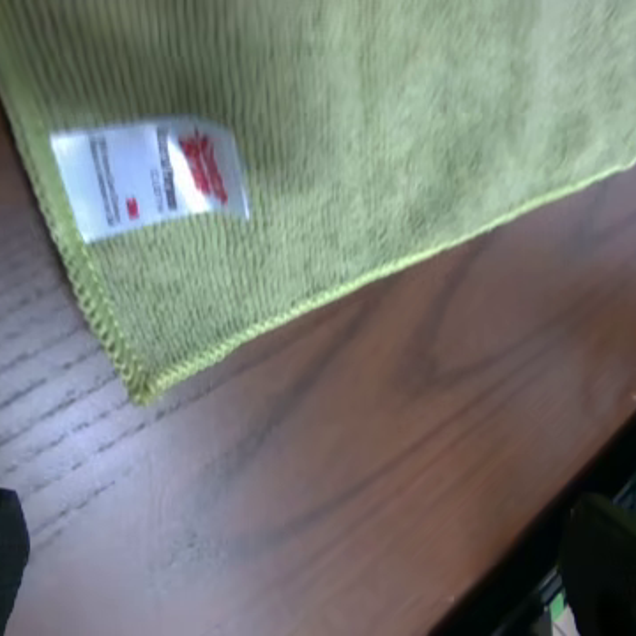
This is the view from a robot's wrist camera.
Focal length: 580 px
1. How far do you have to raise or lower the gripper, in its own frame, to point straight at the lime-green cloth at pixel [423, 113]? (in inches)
up: 2.1in
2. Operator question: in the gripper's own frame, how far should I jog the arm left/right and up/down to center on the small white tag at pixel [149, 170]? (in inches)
left: 1.1in, then up: 1.8in
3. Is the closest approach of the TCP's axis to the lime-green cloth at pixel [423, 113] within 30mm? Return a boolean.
false
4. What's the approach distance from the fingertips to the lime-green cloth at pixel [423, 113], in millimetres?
100mm
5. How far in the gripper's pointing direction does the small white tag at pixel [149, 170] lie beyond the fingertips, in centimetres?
5.4cm
